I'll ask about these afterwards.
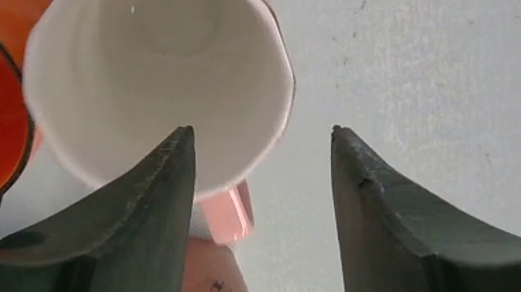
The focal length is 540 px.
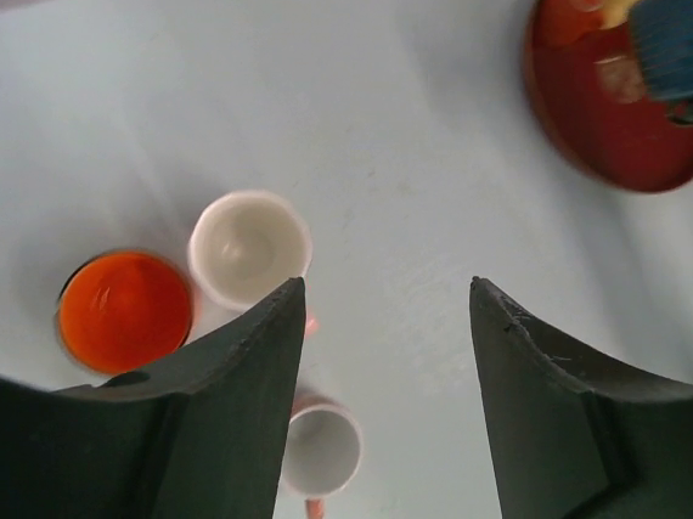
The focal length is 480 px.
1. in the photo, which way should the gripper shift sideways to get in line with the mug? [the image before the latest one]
Left
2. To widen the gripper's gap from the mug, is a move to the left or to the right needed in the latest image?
Left
